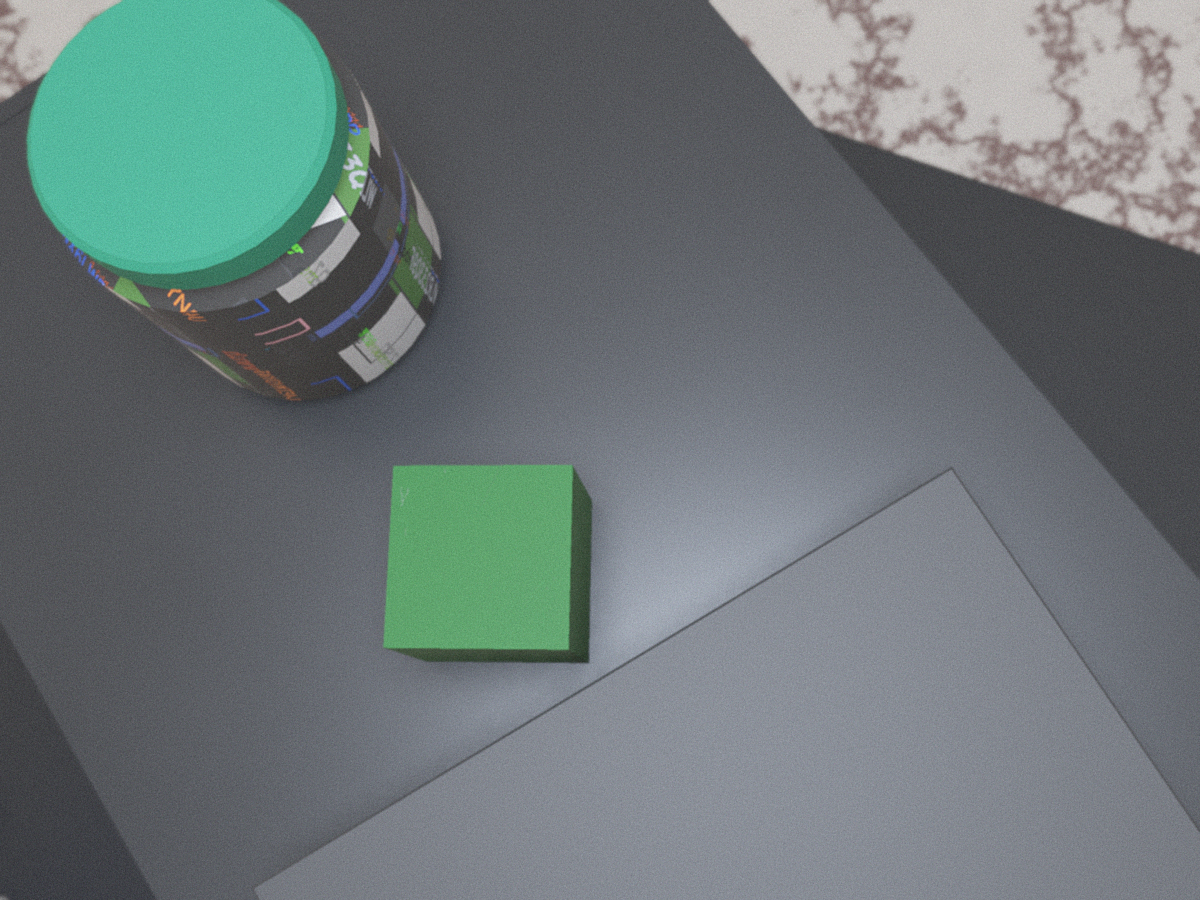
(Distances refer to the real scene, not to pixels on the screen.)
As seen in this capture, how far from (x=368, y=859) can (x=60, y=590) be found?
0.476ft

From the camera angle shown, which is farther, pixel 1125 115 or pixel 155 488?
pixel 1125 115

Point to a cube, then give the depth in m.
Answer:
(489, 564), 0.356 m

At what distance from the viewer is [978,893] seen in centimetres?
33.2

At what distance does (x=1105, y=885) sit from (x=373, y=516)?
0.232 meters

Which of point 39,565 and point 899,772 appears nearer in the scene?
point 899,772

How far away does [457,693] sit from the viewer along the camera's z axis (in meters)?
0.399

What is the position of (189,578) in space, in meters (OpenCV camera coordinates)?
(-0.129, 0.040, 0.416)

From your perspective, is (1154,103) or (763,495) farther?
(1154,103)

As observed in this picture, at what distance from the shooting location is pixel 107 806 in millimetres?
402

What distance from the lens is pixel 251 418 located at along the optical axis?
426 millimetres

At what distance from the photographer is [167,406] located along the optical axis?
43.0 centimetres

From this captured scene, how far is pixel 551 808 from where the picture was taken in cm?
34.8

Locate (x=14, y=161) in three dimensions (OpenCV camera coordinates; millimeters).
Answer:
(-203, -100, 457)

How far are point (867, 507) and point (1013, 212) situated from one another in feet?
1.297

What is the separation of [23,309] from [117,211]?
0.142 m

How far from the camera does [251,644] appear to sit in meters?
0.409

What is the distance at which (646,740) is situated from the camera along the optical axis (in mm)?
349
